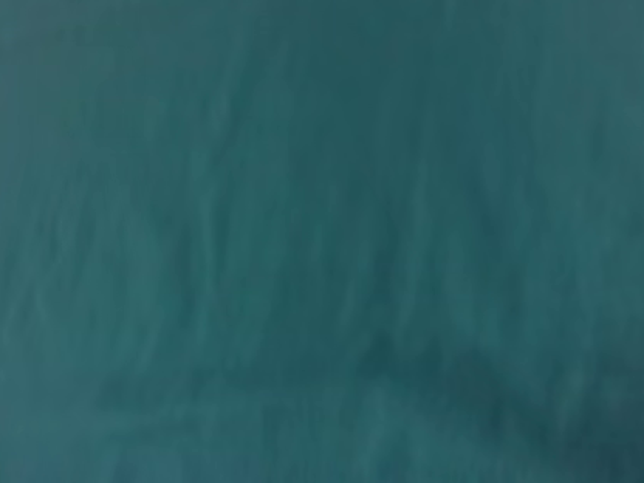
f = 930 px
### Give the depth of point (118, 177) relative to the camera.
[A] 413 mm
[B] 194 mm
A

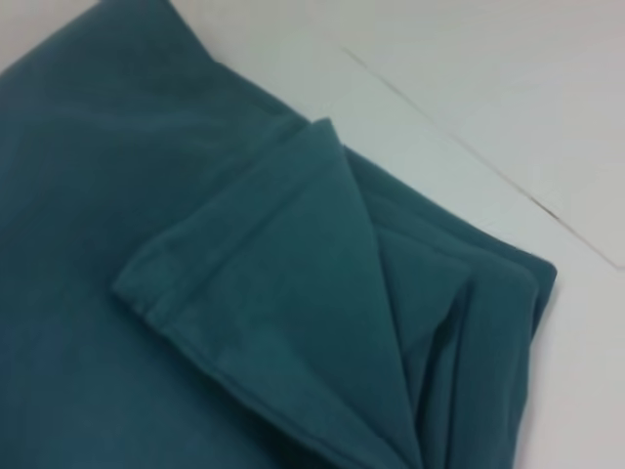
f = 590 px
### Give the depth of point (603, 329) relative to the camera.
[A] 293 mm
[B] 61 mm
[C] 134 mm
A

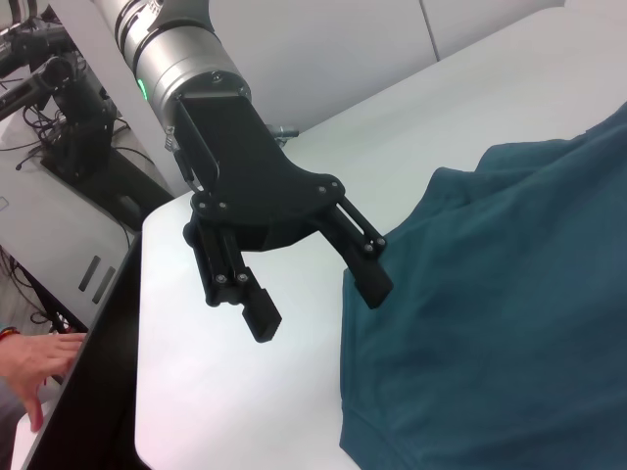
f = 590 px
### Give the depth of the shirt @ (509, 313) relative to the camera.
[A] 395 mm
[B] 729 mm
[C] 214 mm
A

